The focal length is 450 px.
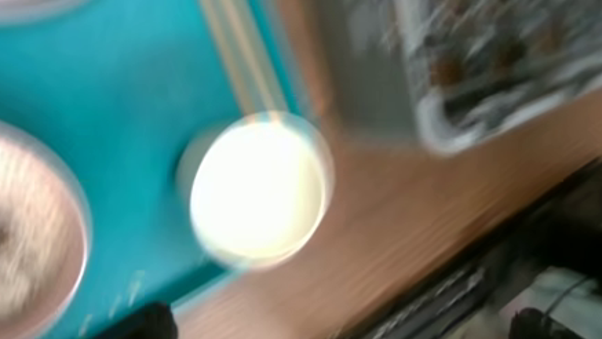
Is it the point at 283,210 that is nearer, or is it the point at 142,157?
the point at 283,210

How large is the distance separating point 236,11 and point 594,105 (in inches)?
16.78

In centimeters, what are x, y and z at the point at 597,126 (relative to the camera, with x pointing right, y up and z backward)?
(35.0, 5.1, -49.5)

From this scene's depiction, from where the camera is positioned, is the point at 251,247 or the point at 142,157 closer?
the point at 251,247

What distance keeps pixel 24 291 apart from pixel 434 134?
247 mm

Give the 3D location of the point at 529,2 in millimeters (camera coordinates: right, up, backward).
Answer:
(214, 157, -397)

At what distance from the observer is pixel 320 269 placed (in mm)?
362

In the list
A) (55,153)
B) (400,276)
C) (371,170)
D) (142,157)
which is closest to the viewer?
(55,153)

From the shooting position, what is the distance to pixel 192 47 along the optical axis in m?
0.296

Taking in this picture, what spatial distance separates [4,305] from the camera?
25.4cm

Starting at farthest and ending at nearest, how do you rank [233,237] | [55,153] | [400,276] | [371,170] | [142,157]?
[400,276], [371,170], [142,157], [55,153], [233,237]

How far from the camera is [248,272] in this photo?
0.337 metres

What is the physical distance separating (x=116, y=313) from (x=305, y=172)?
0.161 m

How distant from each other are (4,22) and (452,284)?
1.248 ft

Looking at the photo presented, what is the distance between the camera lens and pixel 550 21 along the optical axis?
0.407 meters

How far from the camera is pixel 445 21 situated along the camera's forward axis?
36.2 centimetres

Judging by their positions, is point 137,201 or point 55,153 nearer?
point 55,153

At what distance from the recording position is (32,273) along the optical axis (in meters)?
0.257

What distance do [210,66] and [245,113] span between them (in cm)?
3.9

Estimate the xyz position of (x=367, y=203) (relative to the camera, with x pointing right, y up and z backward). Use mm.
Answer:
(56, -28, -373)

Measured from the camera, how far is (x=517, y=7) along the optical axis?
0.392 m

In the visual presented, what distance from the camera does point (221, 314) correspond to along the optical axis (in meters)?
0.332

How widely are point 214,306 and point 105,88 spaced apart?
0.165 meters
